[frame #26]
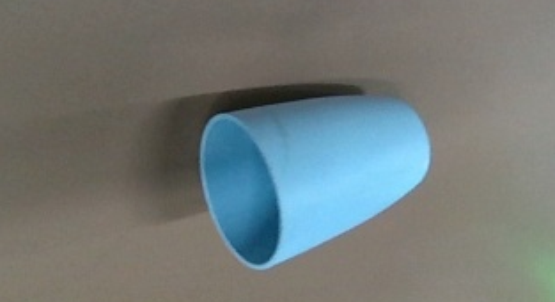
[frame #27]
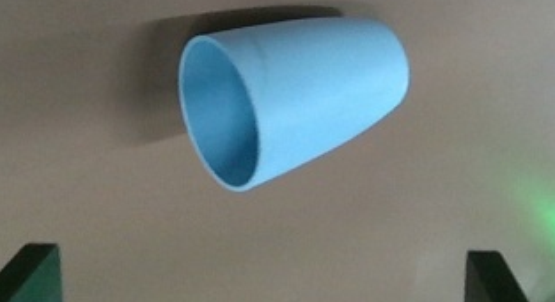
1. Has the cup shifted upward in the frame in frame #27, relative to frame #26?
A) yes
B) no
A) yes
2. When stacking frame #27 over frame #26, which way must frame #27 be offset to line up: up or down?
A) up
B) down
B) down
